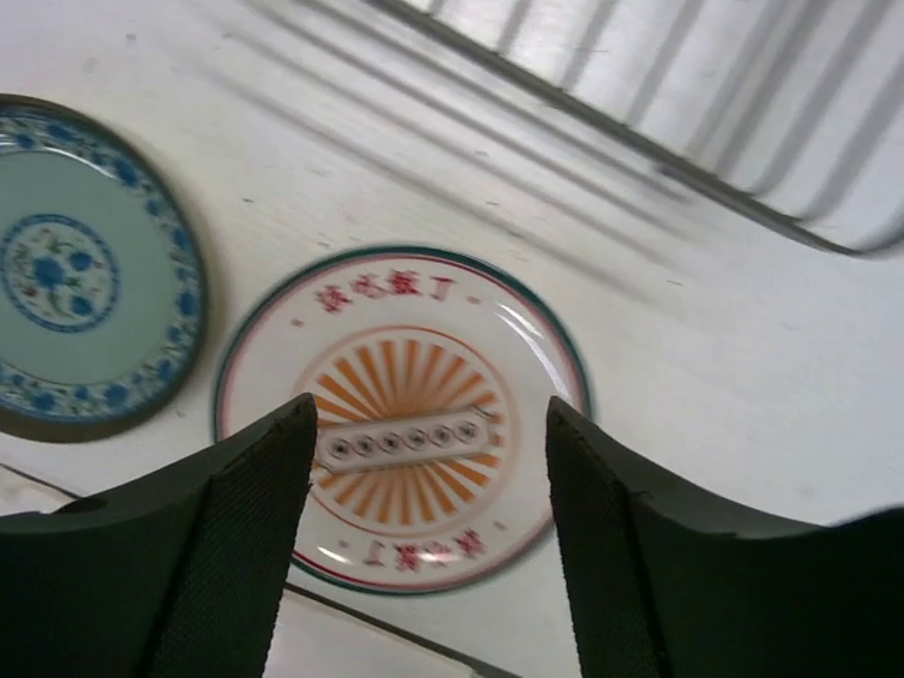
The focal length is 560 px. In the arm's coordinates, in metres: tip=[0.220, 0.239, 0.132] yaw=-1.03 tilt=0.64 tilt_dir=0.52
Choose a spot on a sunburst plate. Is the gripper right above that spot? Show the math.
Sunburst plate: at (403, 334)
Spot straight below the gripper: (436, 323)
Offset right in the image ≈ -0.015 m
Offset up in the image ≈ -0.006 m
Image right, in the arm's axes = (cos(yaw), sin(yaw)) = (cos(-1.03), sin(-1.03)) = (0.515, -0.857)
Image up, in the arm's axes = (-sin(yaw), cos(yaw)) = (0.857, 0.515)
Move = offset right × image right + offset up × image up = -0.015 × (0.515, -0.857) + (-0.006) × (0.857, 0.515) = (-0.013, 0.010) m
Target = tip + move = (0.220, 0.239) + (-0.013, 0.010) = (0.207, 0.249) m
Length of the move = √((-0.013)² + 0.010²) = 0.016 m
Lined up (within 0.02 m)? 0.016 < 0.02, so yes
